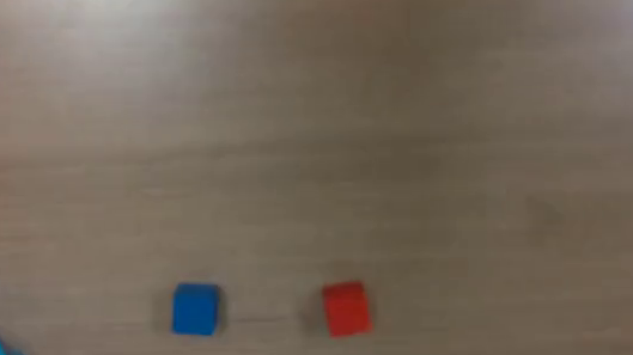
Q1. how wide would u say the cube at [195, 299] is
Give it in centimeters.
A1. 2.6

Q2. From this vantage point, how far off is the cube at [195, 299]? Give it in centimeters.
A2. 44.0

